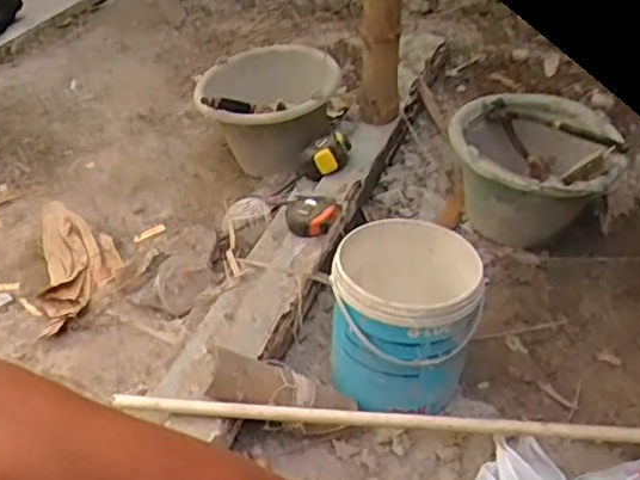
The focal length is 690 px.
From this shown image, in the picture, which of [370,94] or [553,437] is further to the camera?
[370,94]

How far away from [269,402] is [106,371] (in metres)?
0.28

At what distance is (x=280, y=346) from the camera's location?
2.984 ft

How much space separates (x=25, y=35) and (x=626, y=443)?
1.79m

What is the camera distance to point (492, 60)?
1687 mm

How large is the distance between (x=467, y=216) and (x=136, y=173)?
59.8 cm

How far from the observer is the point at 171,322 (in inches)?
39.73

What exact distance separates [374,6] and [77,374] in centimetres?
74.8

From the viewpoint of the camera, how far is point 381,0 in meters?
1.15

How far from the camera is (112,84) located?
1654 millimetres

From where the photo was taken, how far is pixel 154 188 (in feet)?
4.01

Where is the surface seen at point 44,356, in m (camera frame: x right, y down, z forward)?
(-0.389, 0.165, 0.959)

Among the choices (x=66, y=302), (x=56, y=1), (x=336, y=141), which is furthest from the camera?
(x=56, y=1)

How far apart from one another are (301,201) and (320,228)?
0.05 meters

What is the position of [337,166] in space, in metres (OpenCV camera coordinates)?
(0.028, -0.121, 1.147)

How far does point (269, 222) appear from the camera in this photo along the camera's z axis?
109.8 cm

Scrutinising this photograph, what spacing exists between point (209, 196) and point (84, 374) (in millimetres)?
414

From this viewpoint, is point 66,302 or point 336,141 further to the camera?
point 336,141

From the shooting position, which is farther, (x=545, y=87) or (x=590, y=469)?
(x=545, y=87)

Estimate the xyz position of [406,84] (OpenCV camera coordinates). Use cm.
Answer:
(17.7, -31.9, 143.0)

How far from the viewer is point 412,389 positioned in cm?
81.4

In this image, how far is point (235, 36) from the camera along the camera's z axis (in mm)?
1820

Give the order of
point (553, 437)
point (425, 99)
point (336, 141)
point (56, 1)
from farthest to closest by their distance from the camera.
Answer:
point (56, 1), point (425, 99), point (336, 141), point (553, 437)
